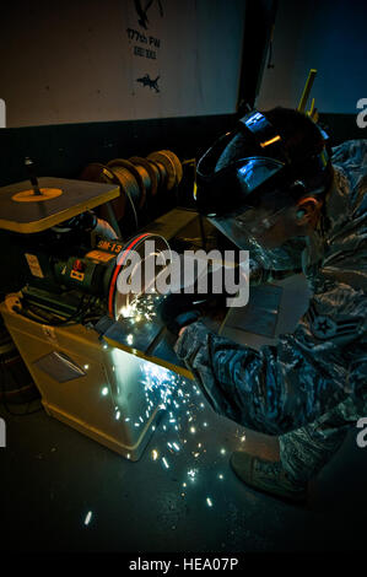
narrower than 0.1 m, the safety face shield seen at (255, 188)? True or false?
False

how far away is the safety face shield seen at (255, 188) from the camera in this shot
0.620 m

